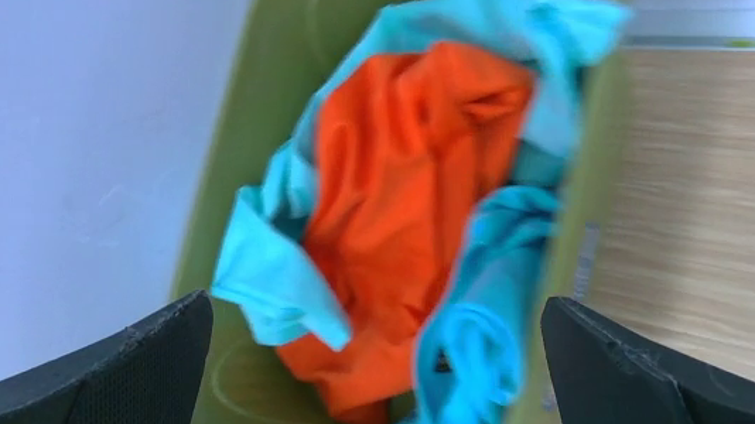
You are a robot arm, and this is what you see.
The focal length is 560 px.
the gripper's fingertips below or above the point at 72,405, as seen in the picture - Above.
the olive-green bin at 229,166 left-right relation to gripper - Left.
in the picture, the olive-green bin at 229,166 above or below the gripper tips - Above.
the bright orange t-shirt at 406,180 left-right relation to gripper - Right.
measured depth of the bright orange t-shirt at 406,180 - 37.3 centimetres.
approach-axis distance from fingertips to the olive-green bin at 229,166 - 22.1 centimetres.
